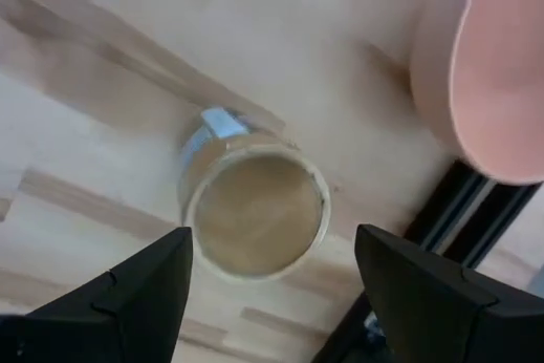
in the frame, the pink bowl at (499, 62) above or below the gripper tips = Above.
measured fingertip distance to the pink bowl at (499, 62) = 23.9 centimeters.
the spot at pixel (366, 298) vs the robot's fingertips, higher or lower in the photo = Lower.
